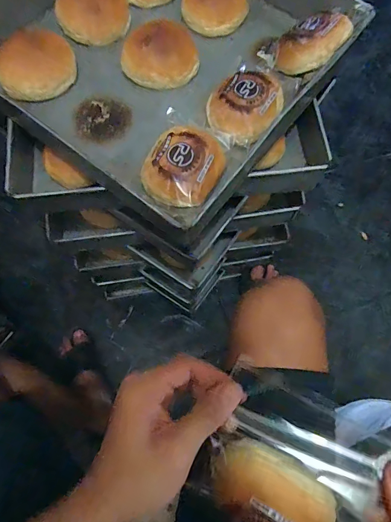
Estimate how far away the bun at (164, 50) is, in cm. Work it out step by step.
Endpoints: (120, 55), (198, 55)
Physical span ≈ 10.4 cm
Span in pixels = 198 - 120 = 78 px
Focal length ≈ 370 px
Depth = focal length · physical span / span in pixels = 370 · 10.4 / 78 = 49.3 cm
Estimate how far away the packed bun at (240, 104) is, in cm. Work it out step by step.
Endpoints: (273, 75), (220, 134)
Physical span ≈ 9.8 cm
Span in pixels = √((273 - 220)² + (134 - 75)²) = 79 px
Depth = focal length · physical span / span in pixels = 370 · 9.8 / 79 = 45.9 cm
